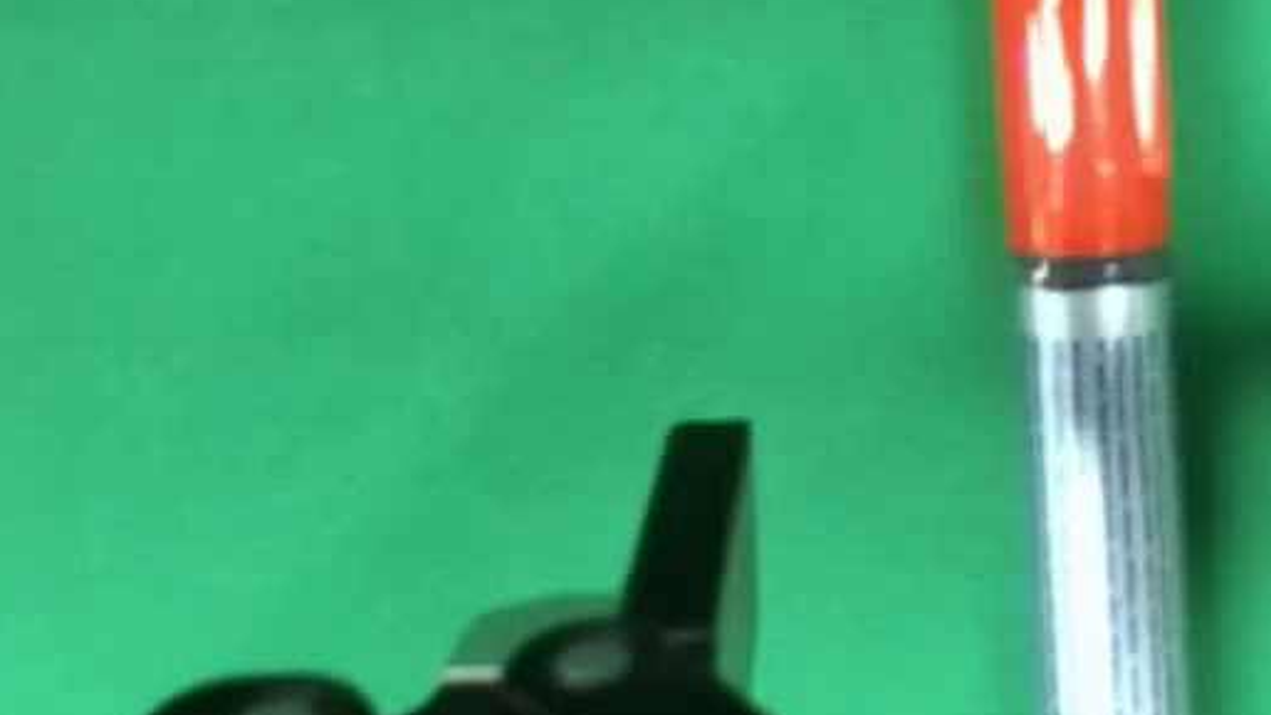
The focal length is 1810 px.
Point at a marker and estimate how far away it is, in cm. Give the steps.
Pixel: (1076, 75)
Endpoints: (1028, 414), (1172, 407)
Size in the image = sqrt((1172 - 1028)**2 + (414 - 407)**2) = 144 px
Physical size ~ 1.6 cm
Depth = focal length * physical size / size in the image = 1810 * 1.6 / 144 = 20.1 cm
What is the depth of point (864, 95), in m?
0.209
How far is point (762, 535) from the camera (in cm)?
22.5
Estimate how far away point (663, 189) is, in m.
0.216
